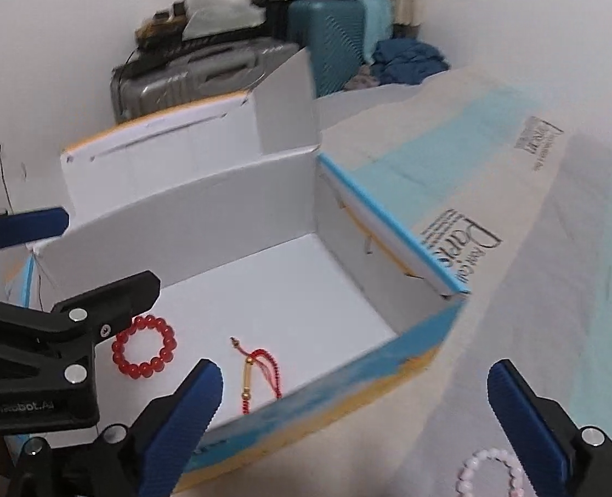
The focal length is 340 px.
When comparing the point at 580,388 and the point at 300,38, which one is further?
the point at 300,38

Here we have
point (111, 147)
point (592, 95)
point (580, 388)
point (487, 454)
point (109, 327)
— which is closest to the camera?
point (109, 327)

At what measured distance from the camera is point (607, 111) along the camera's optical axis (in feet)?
2.073

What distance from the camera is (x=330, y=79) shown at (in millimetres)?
870

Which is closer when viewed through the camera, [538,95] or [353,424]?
[353,424]

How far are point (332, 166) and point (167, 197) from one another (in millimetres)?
171

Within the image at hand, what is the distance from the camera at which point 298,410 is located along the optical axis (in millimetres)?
198

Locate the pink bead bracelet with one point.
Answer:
[489,484]

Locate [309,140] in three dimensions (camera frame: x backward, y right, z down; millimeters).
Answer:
(-377, 1, -125)

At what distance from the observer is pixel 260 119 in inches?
20.77

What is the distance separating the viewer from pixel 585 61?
0.609 meters

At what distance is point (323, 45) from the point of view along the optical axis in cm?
78.6

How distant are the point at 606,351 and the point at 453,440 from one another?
10.65 inches

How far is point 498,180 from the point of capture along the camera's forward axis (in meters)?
0.566

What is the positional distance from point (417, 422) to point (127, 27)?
99.4 centimetres

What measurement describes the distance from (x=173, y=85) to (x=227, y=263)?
1.411 ft

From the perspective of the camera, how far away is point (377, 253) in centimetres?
31.1

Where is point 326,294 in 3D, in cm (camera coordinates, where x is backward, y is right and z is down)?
(-36.8, 2.2, 5.0)
